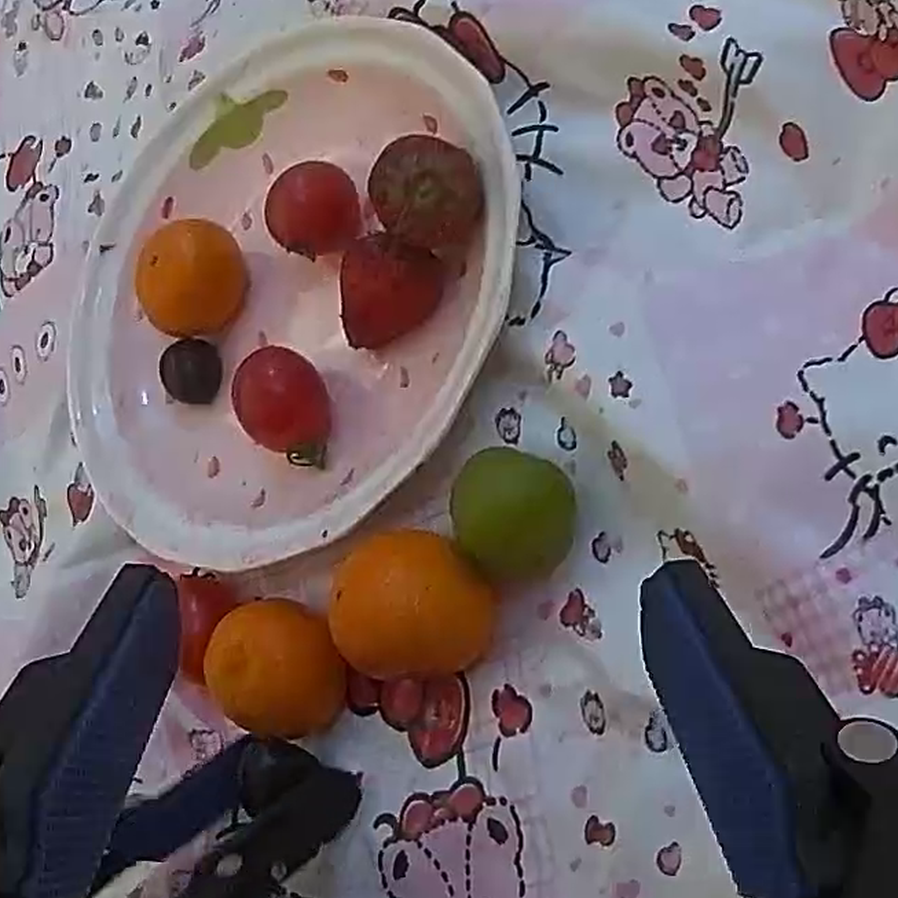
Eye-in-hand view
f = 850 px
The camera is staying still. Which way should the plate at pixel (180, 477) move so it's centred from side to side in the photo?
right

Is the orange at pixel (410, 601) too wide to be grasped by fingers that can open only to 10 cm?
no

From the viewpoint of the camera, is the strawberry at pixel (387, 279) to the right or left of the plate at pixel (180, 477)?
right

Does the strawberry at pixel (387, 279) measure wider than 6 cm?
no

As the image shows it, is the plate at pixel (180, 477) left or right of the orange at pixel (410, 601)?
left

Relative to the camera, is the orange at pixel (410, 601) closer or farther than the plate at pixel (180, 477)?
closer

Within the camera frame, is the strawberry at pixel (387, 279) situated up or down from the plate at pixel (180, 477)?
up

